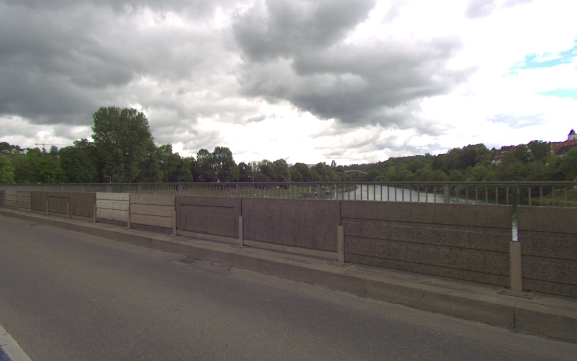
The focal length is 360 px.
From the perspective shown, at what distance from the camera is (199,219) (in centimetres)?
728

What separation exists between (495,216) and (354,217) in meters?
1.69

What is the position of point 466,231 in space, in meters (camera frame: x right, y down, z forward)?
(2.03, 0.57, 4.21)

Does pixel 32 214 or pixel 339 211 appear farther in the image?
pixel 32 214

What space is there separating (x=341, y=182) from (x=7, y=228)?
36.7 feet

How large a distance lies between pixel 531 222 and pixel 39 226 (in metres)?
13.5

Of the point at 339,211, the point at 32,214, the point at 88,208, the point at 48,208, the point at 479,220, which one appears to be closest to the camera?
the point at 479,220

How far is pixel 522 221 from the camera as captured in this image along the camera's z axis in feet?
12.7

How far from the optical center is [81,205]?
1105 centimetres

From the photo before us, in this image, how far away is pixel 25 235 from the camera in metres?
9.79

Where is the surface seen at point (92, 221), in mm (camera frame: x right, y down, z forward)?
(-6049, 1214, 10648)

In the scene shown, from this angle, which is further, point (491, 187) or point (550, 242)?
point (491, 187)

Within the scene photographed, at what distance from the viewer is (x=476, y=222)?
4.16 metres

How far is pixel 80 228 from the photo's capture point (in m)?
9.88

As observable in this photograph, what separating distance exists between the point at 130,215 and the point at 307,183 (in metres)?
4.91

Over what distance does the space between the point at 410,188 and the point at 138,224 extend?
21.4 feet

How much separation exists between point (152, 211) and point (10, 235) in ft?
15.7

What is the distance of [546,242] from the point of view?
376cm

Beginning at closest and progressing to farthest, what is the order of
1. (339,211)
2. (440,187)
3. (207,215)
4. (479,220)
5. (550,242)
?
(550,242)
(479,220)
(339,211)
(440,187)
(207,215)

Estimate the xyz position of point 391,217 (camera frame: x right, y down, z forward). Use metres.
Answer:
(1.35, 0.47, 4.77)

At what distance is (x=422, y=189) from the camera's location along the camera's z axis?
6116mm

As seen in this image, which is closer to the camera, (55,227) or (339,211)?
(339,211)

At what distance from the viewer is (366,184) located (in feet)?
22.0
